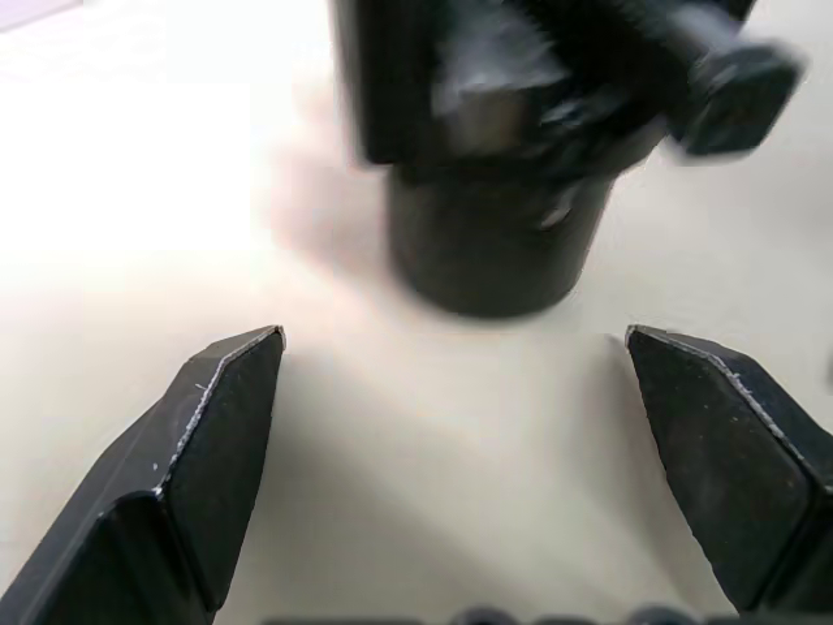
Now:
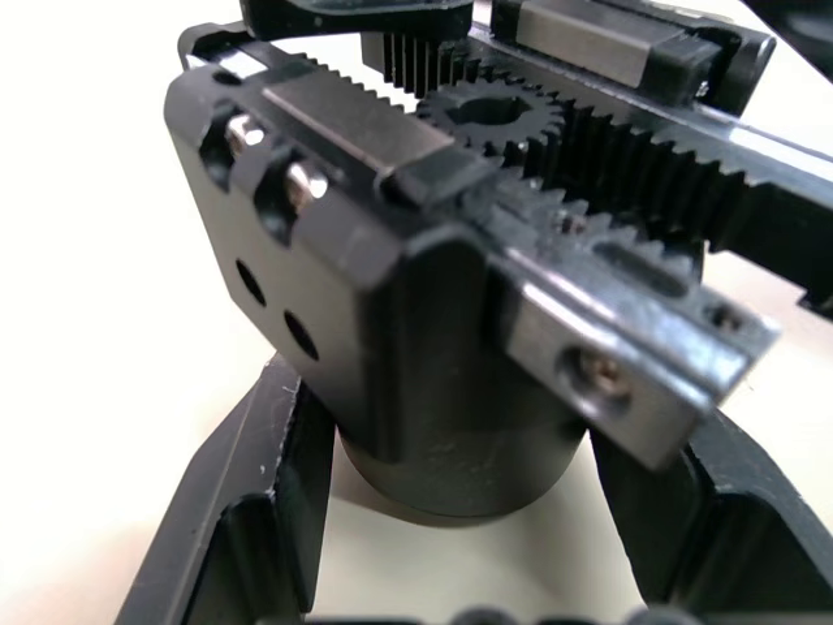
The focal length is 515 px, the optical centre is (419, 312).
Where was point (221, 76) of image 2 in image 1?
out of view
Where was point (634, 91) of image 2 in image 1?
out of view
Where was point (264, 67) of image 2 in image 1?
out of view
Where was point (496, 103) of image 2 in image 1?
out of view
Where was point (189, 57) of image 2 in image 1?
out of view
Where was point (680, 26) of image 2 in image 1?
out of view
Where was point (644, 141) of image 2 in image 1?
out of view
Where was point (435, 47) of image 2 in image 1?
out of view
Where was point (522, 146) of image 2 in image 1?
out of view
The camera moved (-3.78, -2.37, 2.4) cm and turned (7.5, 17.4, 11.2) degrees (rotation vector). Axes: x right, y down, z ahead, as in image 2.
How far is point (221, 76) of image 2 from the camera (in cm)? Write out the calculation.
Same point in image 1: out of view, so can't triangulate
Depth: about 6.3 cm
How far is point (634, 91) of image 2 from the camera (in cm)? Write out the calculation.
Same point in image 1: out of view, so can't triangulate
Depth: about 6.2 cm
